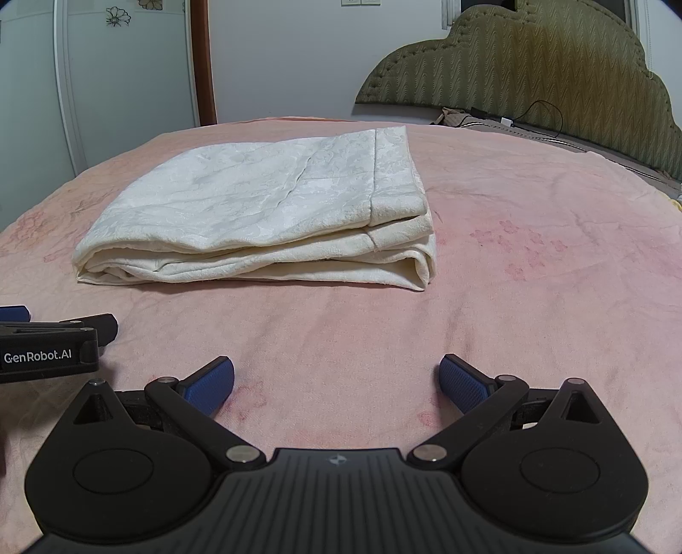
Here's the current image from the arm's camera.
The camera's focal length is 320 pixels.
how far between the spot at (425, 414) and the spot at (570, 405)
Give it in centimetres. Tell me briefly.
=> Estimated: 6.7 centimetres.
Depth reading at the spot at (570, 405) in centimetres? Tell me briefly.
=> Roughly 7.2 centimetres.
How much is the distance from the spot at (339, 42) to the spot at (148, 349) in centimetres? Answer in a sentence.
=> I'd say 147.2 centimetres.
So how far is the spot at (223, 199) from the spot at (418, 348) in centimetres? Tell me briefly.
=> approx 19.3 centimetres
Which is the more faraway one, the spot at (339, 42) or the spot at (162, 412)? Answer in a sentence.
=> The more distant is the spot at (339, 42).
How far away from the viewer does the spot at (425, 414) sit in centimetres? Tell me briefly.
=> Roughly 12.8 centimetres from the viewpoint.
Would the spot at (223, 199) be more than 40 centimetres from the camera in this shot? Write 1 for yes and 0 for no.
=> 0
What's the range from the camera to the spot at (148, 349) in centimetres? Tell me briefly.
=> About 15.3 centimetres.
